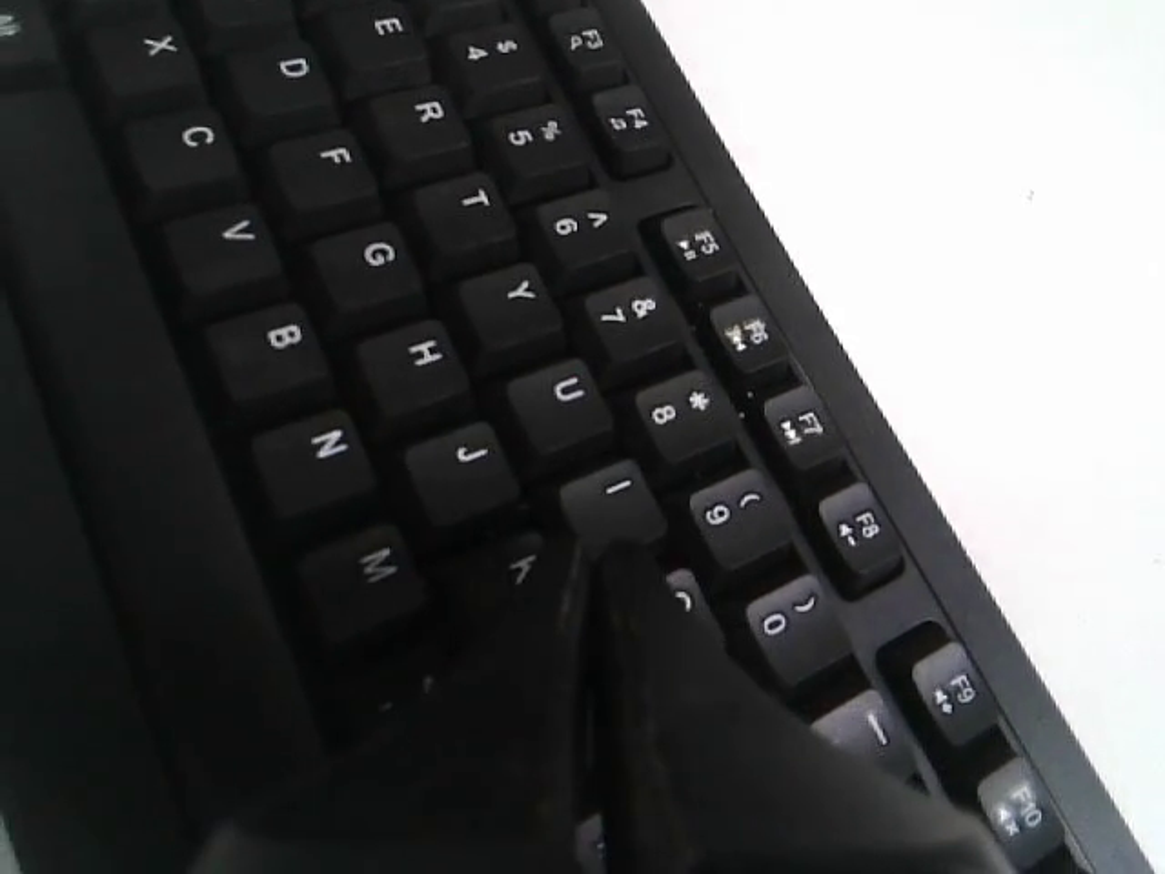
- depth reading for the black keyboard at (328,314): 0.141 meters
